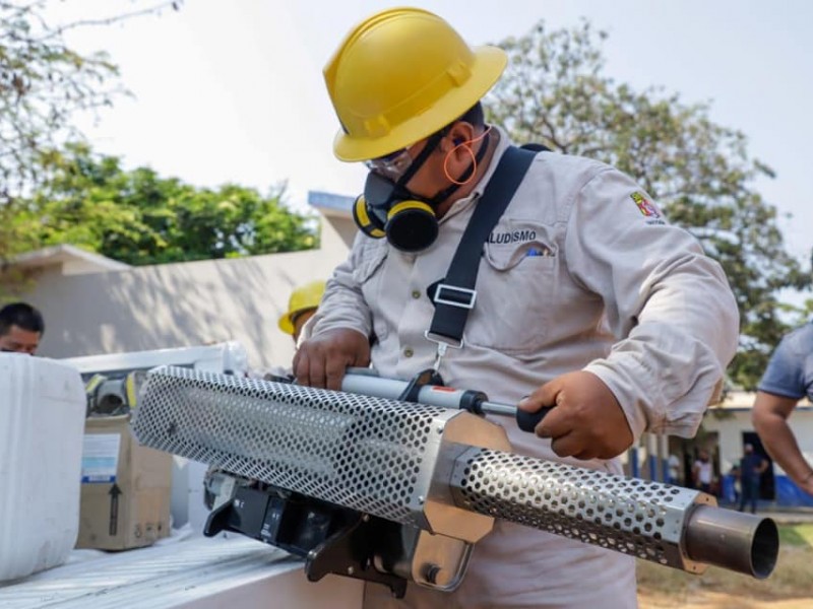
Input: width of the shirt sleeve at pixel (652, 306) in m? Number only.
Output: 0.22
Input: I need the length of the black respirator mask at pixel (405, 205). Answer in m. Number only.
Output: 0.24
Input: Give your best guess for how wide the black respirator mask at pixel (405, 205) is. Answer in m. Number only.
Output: 0.14
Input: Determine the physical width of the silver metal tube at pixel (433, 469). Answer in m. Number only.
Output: 0.14
